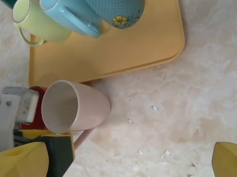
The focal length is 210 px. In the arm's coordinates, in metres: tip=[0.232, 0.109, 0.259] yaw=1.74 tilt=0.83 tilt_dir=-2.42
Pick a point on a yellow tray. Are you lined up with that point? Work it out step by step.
Yellow tray: at (118, 56)
Where the gripper would land, going straight down: (216, 130)
Offset right in the picture ≈ -0.163 m
Offset up in the picture ≈ 0.134 m
Picture right, in the arm's axes = (cos(yaw), sin(yaw)) = (cos(1.74), sin(1.74)) = (-0.168, 0.986)
Picture up, in the arm's axes = (-sin(yaw), cos(yaw)) = (-0.986, -0.168)
Move = offset right × picture right + offset up × picture up = -0.163 × (-0.168, 0.986) + 0.134 × (-0.986, -0.168) = (-0.105, -0.183) m
Goal = tip + move = (0.232, 0.109) + (-0.105, -0.183) = (0.127, -0.074) m
Distance to move = √((-0.105)² + (-0.183)²) = 0.211 m
Lined up (within 0.02 m)? 0.211 ≥ 0.02, so no
